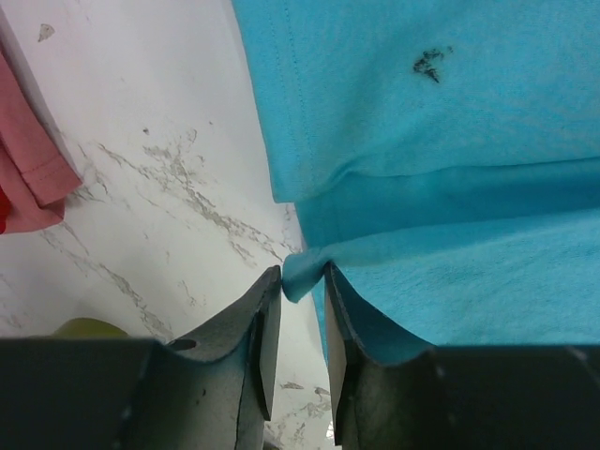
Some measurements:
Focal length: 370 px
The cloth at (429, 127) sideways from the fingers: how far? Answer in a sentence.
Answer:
The left/right displacement of the cloth at (429, 127) relative to the tool tip is 4.7 cm right.
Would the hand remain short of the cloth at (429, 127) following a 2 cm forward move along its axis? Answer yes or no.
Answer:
yes
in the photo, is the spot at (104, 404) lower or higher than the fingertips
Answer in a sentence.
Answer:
In the photo, the spot at (104, 404) appears lower than the fingertips.
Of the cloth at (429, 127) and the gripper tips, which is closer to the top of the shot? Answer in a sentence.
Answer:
The cloth at (429, 127) is nearer the top of the shot than the gripper tips.
